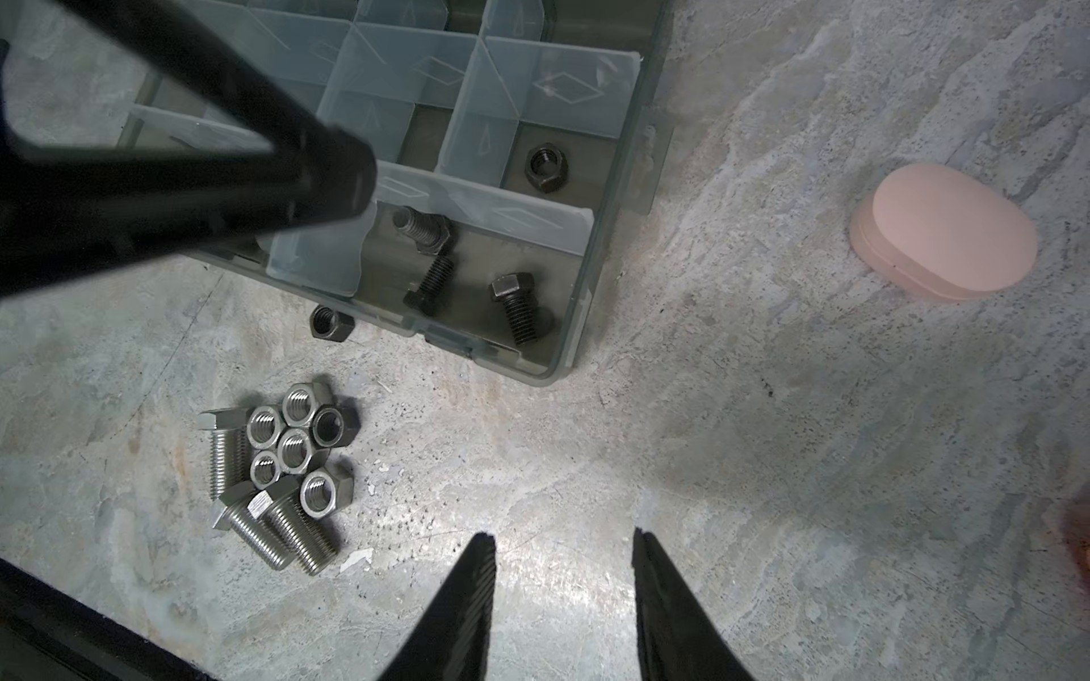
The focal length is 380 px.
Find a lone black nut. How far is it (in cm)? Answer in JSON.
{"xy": [331, 323], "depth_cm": 23.0}
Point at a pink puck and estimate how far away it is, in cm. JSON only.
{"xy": [944, 230], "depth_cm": 15.1}
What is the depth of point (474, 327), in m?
0.21
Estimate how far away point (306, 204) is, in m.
0.09
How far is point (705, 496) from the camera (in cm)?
17.9
